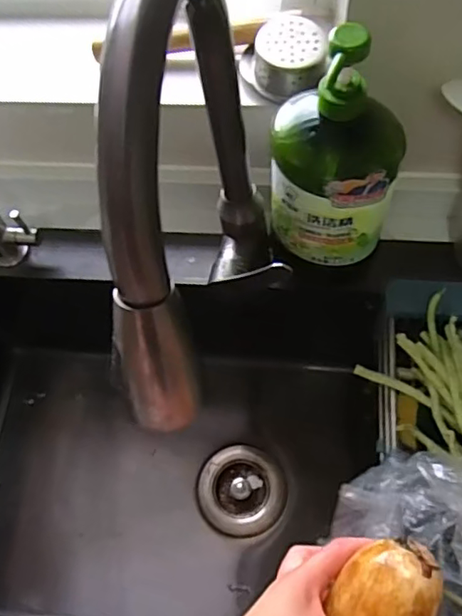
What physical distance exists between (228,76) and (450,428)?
0.377 metres

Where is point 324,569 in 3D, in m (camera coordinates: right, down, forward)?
(0.062, 0.174, 0.385)

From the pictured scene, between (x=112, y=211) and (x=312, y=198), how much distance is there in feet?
0.892

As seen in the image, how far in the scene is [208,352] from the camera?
3.000ft

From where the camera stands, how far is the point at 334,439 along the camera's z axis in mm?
1007

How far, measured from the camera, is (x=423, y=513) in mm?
459

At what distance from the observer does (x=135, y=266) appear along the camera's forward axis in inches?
10.57

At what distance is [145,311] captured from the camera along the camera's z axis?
0.289 m

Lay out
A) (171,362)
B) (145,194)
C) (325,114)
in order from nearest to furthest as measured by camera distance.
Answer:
(145,194) < (171,362) < (325,114)

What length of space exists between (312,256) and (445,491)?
23.7cm

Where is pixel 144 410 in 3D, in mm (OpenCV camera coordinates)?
(-50, 59, 330)

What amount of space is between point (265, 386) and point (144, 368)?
686 mm

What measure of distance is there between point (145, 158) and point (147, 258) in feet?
0.154

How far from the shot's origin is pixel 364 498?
1.485 ft

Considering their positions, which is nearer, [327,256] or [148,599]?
[327,256]

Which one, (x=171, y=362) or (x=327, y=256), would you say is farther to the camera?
(x=327, y=256)

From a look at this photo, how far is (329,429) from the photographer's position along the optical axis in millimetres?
1008

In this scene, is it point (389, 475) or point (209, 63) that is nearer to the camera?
point (209, 63)

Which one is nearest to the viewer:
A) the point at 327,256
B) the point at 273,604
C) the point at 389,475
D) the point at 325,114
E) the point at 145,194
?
the point at 145,194

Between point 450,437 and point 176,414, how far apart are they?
325 millimetres

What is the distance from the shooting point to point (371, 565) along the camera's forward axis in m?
0.363

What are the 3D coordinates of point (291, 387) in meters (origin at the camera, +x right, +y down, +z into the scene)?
(0.105, 0.139, 0.998)

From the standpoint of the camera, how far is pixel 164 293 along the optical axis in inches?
11.24
